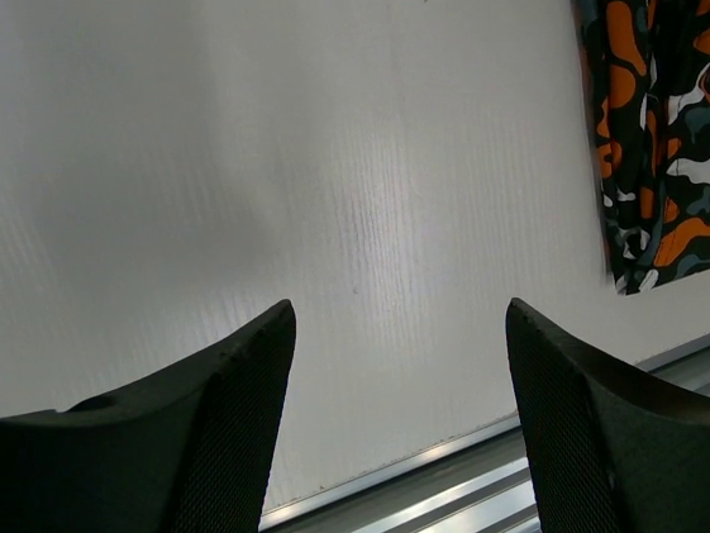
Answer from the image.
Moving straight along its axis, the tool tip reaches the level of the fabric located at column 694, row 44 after 17.0 centimetres.
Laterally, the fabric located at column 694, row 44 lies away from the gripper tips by 17.3 centimetres to the right.
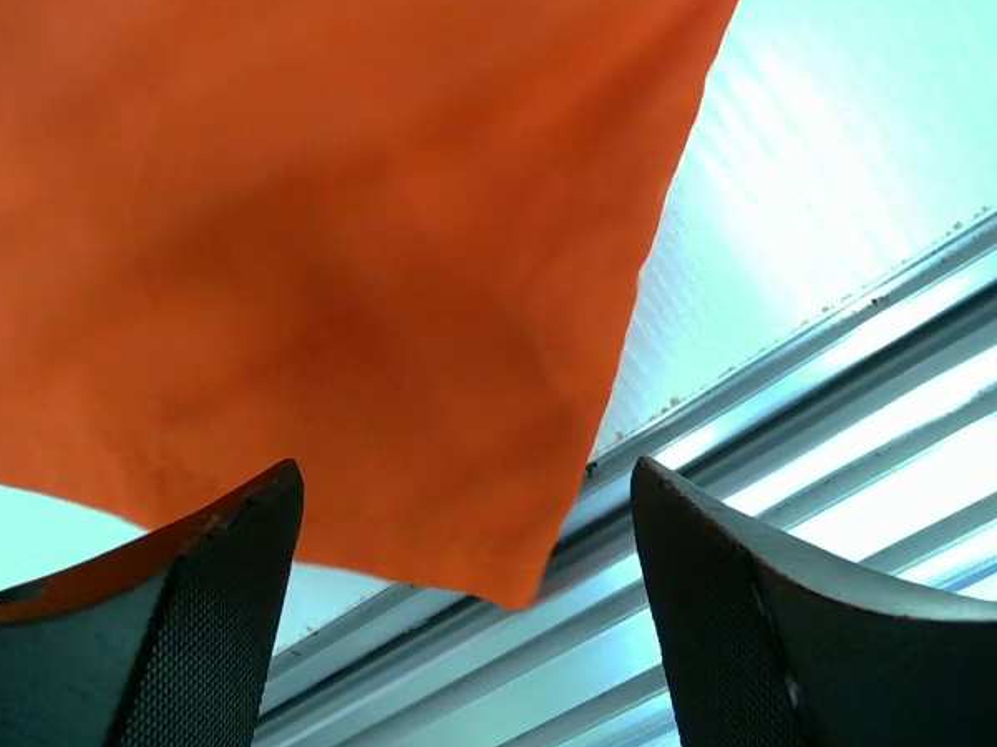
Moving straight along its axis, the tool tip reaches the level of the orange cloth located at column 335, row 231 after 6.8 centimetres.
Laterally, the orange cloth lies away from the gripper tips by 3.5 centimetres to the left.
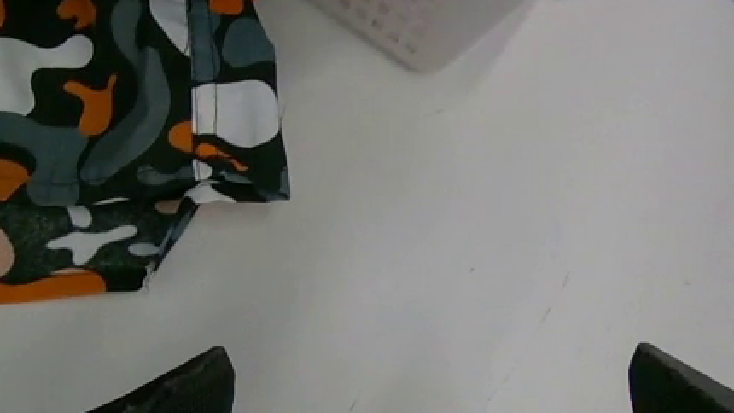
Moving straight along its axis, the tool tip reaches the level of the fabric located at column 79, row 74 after 15.4 centimetres.
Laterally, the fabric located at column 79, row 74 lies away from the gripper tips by 14.4 centimetres to the left.
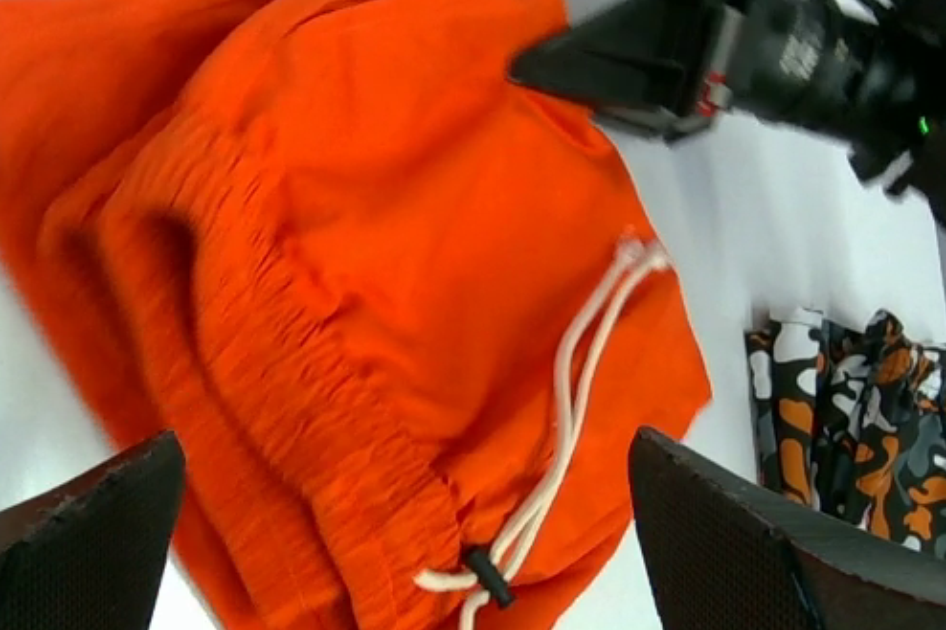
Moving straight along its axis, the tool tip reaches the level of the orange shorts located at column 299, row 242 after 10.3 centimetres.
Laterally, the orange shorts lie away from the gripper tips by 3.3 centimetres to the left.
